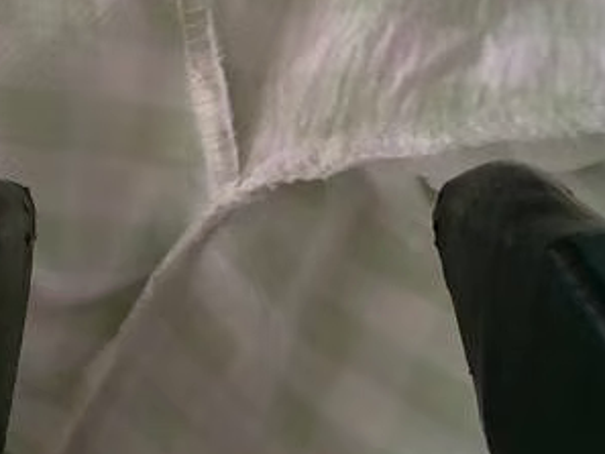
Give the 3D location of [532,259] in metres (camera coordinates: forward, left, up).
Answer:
(0.082, -0.021, -0.003)

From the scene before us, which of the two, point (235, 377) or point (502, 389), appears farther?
point (235, 377)

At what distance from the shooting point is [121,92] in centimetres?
14.5

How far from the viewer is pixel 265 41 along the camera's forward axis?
145 millimetres

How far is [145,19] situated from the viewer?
0.474ft

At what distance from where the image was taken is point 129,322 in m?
0.149

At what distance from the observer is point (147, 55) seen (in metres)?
0.145

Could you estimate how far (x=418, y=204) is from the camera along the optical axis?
160 mm

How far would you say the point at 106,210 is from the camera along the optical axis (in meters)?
0.145

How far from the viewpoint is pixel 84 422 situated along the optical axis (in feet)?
0.490

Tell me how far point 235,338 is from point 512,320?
0.074 meters

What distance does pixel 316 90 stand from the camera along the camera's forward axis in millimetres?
145

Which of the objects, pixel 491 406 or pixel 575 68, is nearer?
pixel 491 406

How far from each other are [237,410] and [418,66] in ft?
0.225

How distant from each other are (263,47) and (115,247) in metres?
0.044

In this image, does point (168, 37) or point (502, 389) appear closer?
point (502, 389)

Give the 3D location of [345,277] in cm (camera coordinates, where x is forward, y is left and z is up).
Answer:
(15.9, -0.7, -0.9)

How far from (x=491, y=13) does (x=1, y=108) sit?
0.090 m

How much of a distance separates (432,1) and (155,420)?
0.090m

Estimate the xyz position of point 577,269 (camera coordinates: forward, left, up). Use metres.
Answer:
(0.076, -0.023, -0.003)

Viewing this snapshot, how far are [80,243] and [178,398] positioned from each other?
1.29 inches
